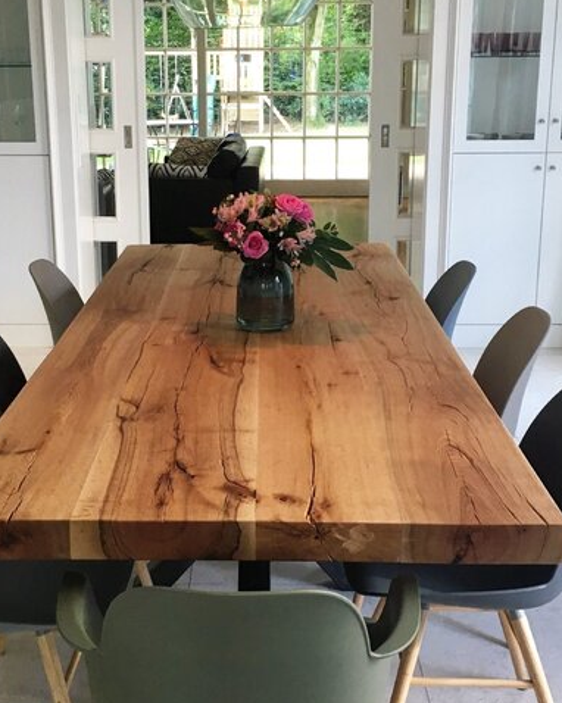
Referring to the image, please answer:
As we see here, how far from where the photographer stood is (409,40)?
5.10m

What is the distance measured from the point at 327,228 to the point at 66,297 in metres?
1.09

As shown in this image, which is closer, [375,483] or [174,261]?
[375,483]

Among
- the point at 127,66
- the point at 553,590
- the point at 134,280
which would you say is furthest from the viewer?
the point at 127,66

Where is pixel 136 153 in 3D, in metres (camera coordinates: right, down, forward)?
(-0.71, -0.97, 5.09)

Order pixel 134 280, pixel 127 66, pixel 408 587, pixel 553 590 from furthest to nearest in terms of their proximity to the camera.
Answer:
pixel 127 66
pixel 134 280
pixel 553 590
pixel 408 587

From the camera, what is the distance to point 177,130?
35.5 feet

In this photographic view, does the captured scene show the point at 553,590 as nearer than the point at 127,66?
Yes

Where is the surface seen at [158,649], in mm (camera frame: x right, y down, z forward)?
(-163, 396, 1390)

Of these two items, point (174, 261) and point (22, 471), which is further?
point (174, 261)

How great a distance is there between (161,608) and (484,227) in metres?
3.99

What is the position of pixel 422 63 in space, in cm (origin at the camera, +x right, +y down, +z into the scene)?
(68, -137, 501)

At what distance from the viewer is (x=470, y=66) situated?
4.88 metres

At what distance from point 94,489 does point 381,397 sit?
2.31ft

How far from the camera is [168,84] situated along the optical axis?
10673mm

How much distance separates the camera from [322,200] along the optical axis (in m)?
10.9

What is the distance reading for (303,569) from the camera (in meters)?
3.08

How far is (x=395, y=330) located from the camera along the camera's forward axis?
106 inches

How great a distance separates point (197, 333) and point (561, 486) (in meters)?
0.96

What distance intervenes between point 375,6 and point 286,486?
12.7 feet

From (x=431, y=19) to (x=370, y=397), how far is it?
3.14 metres

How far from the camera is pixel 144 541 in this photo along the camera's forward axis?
5.21 ft

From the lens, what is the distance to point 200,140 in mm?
9078
